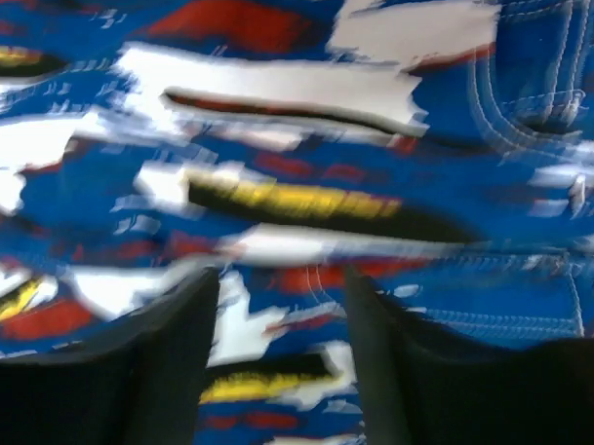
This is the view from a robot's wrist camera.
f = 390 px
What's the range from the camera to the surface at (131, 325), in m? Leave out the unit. 0.089
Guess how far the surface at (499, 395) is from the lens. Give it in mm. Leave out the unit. 44
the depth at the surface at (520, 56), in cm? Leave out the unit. 19.8
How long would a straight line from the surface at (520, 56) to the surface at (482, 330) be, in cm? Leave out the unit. 14.5
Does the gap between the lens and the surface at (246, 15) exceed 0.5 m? no
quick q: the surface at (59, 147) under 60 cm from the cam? yes
